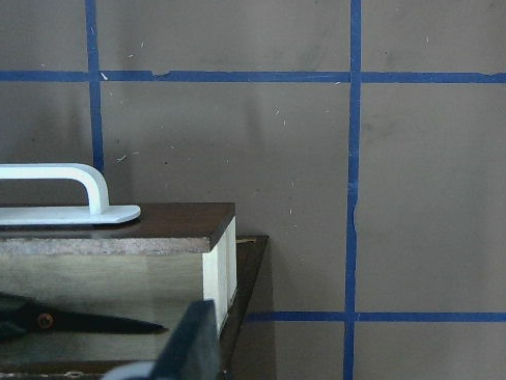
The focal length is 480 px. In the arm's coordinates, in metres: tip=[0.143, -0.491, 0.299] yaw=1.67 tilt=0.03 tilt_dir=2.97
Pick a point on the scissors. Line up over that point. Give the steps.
Scissors: pixel (16, 315)
Going straight down, the gripper lands at: (336, 168)
Gap right in the picture ≈ -0.235 m
Gap up in the picture ≈ -0.081 m
Picture right, in the arm's axes = (cos(yaw), sin(yaw)) = (cos(1.67), sin(1.67)) = (-0.099, 0.995)
Picture up, in the arm's axes = (-sin(yaw), cos(yaw)) = (-0.995, -0.099)
Move = gap right × picture right + gap up × picture up = -0.235 × (-0.099, 0.995) + (-0.081) × (-0.995, -0.099) = (0.104, -0.226) m
Target = tip + move = (0.143, -0.491) + (0.104, -0.226) = (0.247, -0.717) m
Length of the move = √(0.104² + (-0.226)²) = 0.249 m
Lined up to begin with (within 0.02 m)? 0.249 ≥ 0.02, so no
